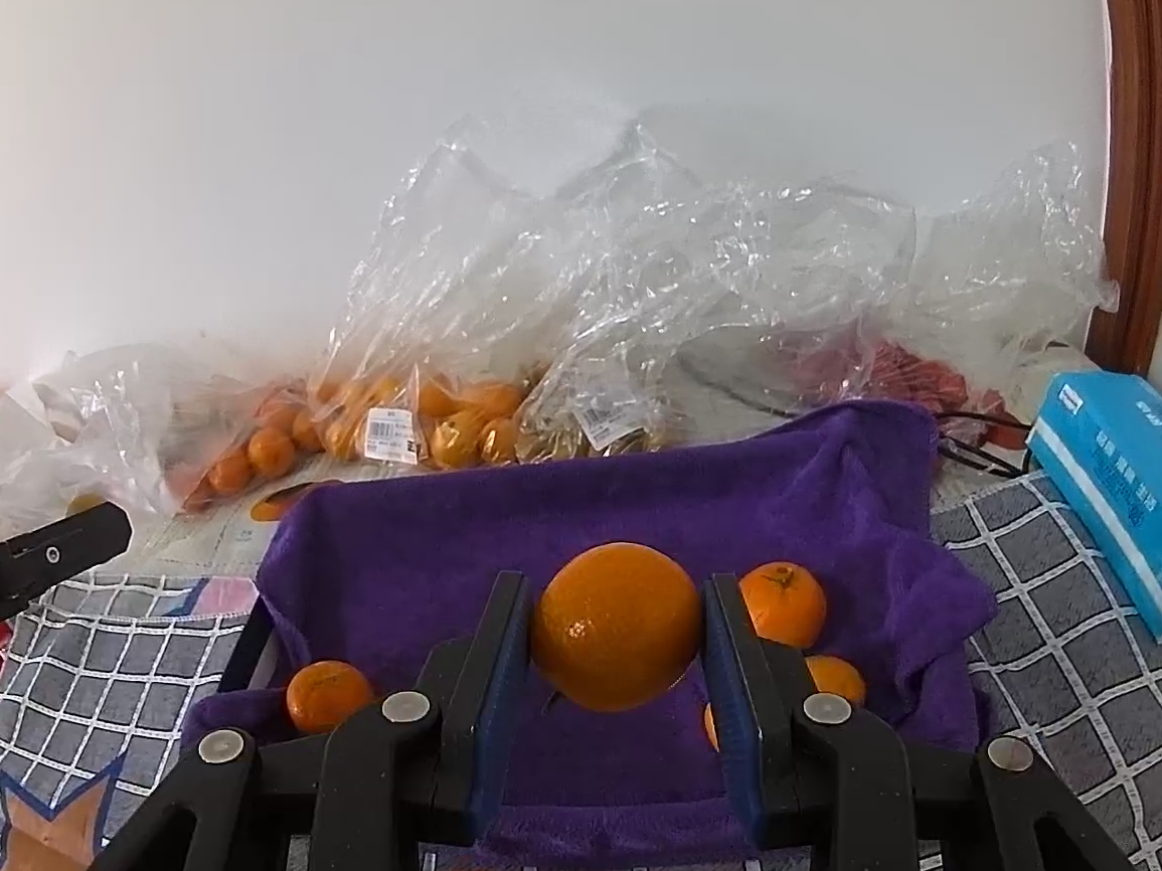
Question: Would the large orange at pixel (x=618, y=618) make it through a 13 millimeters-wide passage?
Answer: No.

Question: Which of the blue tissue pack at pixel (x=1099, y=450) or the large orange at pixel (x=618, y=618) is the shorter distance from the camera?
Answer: Should be the large orange.

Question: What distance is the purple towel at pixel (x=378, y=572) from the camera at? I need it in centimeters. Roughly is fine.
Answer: That's 33 centimeters.

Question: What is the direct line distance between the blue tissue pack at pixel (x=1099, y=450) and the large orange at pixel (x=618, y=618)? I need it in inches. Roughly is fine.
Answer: ~12 inches

